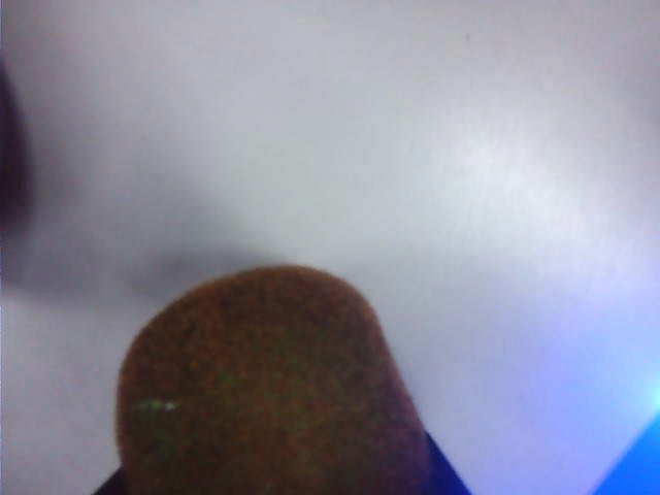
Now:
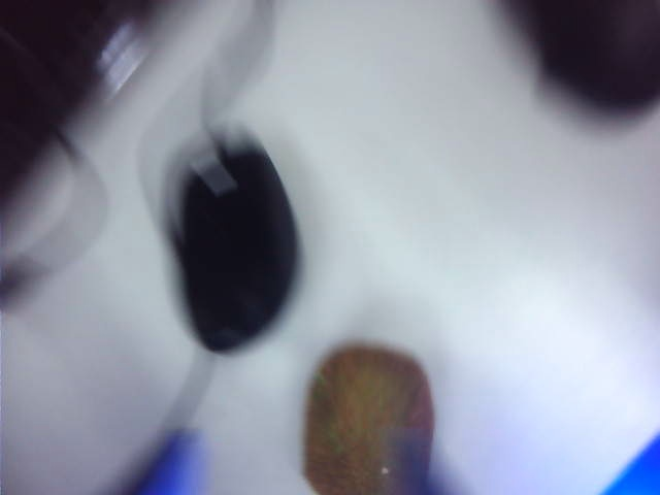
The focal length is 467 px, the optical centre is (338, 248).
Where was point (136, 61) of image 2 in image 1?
out of view
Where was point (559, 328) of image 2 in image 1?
[531, 192]
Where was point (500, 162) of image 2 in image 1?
out of view
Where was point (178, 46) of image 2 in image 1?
out of view
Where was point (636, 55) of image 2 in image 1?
out of view
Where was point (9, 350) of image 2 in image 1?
out of view
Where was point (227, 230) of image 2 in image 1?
out of view
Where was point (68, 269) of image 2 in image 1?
out of view
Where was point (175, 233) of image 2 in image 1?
out of view
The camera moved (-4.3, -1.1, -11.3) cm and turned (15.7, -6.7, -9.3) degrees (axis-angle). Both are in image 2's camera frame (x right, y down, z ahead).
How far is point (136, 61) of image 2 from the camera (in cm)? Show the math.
Same point in image 1: out of view, so can't triangulate
Depth ~ 28.1 cm
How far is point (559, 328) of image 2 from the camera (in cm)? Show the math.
Same point in image 1: (531, 192)
Lens distortion: small
Corrected for the turn = (531, 192) rotated by (-15.7, 6.7, 9.3) degrees = (598, 360)
Disparity in x = 598 - 559 = 39 px
Pixels from centre = 598 - 338 = 260 px
Depth = (focal length * move right - pixels from centre * move ahead) / disparity = (467 * (-4.3) - 260 * (-11.3)) / 39 = (-2008.1 - (-2938)) / 39 = 929.9 / 39 = 23.8 cm
